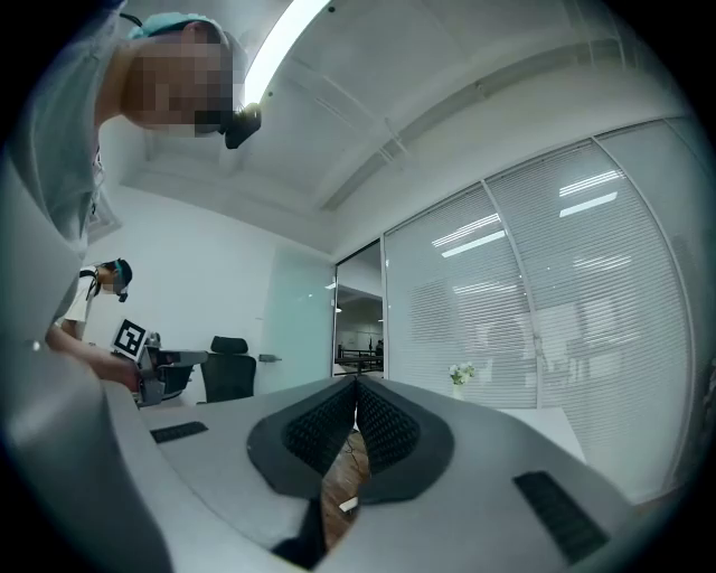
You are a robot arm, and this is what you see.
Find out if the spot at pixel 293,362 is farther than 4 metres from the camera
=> nope
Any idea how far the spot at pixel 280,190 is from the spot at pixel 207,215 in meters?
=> 1.17 metres
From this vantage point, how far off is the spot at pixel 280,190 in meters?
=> 2.26 metres
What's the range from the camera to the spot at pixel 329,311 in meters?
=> 2.20 metres
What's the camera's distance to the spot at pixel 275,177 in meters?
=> 2.18 metres
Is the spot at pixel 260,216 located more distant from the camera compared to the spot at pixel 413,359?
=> yep
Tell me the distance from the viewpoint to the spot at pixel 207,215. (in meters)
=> 1.44 metres
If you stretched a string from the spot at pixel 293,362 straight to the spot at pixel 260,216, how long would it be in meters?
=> 1.89 metres
